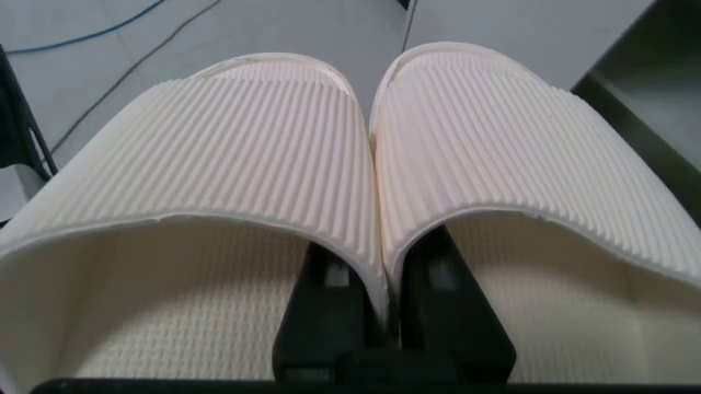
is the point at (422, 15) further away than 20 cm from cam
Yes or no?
Yes
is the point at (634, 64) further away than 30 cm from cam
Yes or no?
Yes
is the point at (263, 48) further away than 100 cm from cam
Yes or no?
No
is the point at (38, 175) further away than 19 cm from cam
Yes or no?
Yes
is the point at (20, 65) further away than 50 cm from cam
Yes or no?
Yes
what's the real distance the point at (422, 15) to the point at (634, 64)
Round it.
It comes to 27 cm.
